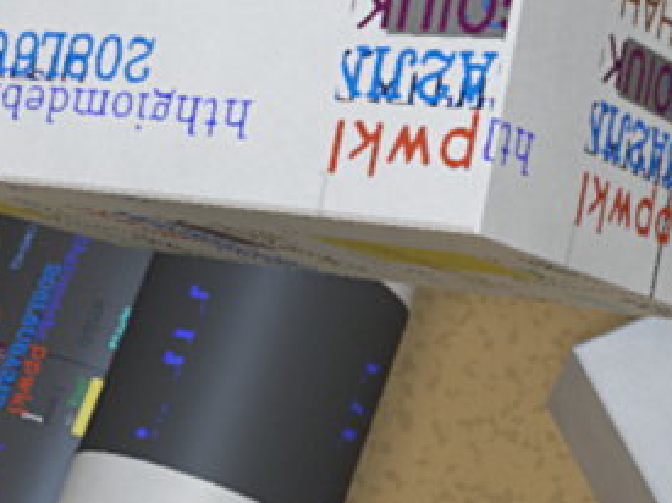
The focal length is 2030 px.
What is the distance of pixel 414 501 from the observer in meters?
0.48

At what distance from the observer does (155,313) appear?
0.37 m

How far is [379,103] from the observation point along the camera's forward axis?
0.845 ft

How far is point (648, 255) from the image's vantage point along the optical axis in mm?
284

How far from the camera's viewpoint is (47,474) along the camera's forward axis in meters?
0.40
